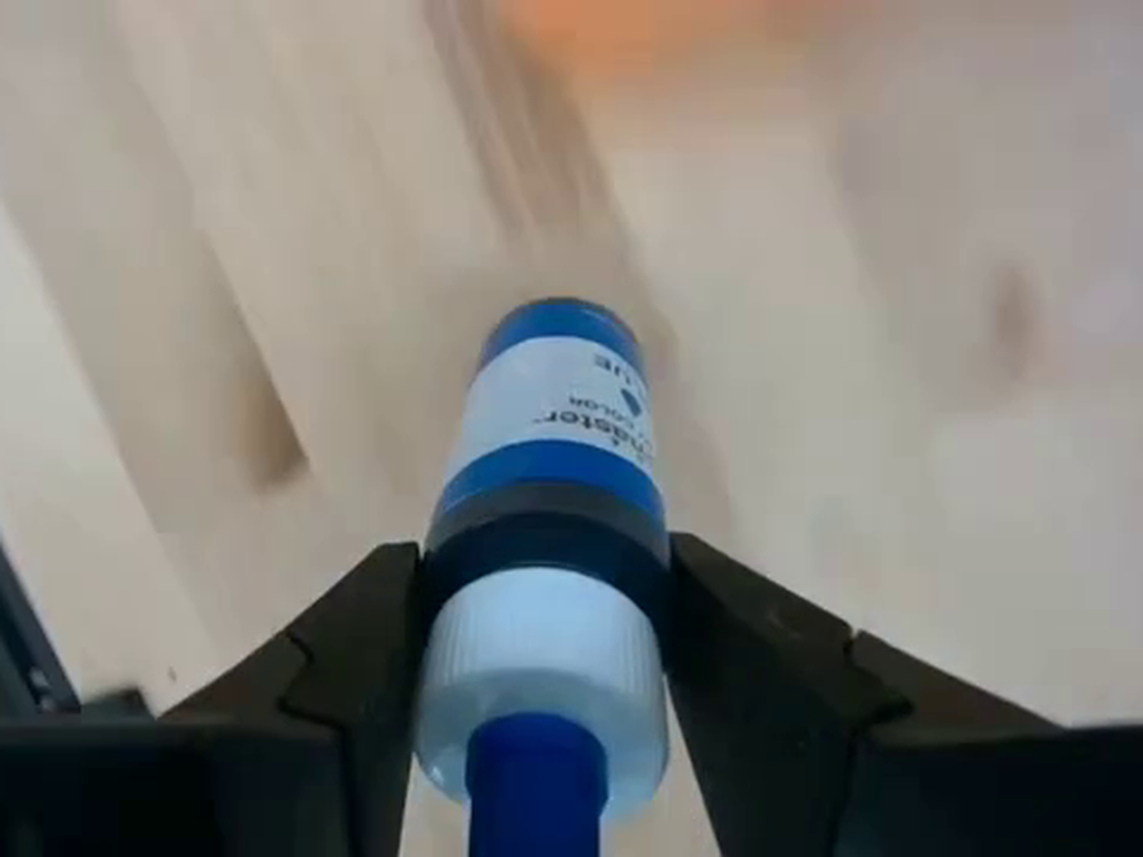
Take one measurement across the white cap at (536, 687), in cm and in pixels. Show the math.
True span ≈ 2.4 cm
Endpoints: (422, 673), (663, 703)
Apparent span = √((663 − 422)² + (703 − 673)²) = 243 px
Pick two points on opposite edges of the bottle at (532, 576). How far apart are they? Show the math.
True span ≈ 2.8 cm
Endpoints: (422, 575), (669, 579)
Apparent span = √((669 − 422)² + (579 − 575)²) = 247 px
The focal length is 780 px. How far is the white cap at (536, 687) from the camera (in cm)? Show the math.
Depth = focal length × true span ÷ apparent span = 780 × 2.4 ÷ 243 = 7.7 cm
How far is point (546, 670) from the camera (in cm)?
7.4
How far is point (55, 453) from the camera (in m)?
0.20
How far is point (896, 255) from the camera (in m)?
0.17
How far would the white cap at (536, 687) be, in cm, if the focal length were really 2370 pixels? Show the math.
Depth = focal length × true span ÷ apparent span = 2370 × 2.4 ÷ 243 = 23.4 cm
